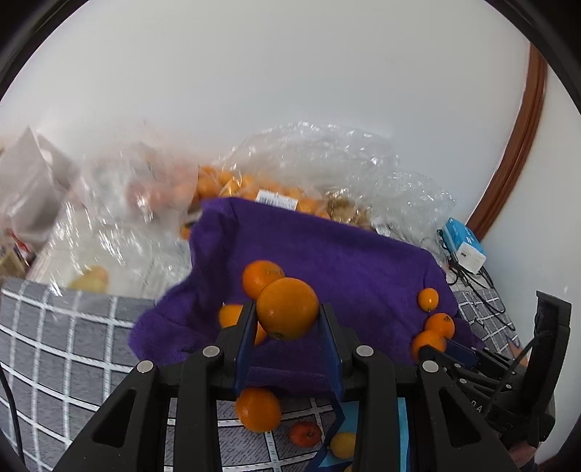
distance from camera to the purple towel at column 345, row 261: 285 millimetres
distance from camera to the small red fruit at column 306, row 433: 117 millimetres
distance from camera to the surface at column 406, row 176: 344 millimetres
distance from camera to the surface at column 435, row 205: 355 millimetres
distance from camera to the surface at column 411, row 283: 290 millimetres
distance from camera to the surface at column 120, row 204: 191 millimetres
lens-to-surface at column 128, row 92 distance: 226 millimetres
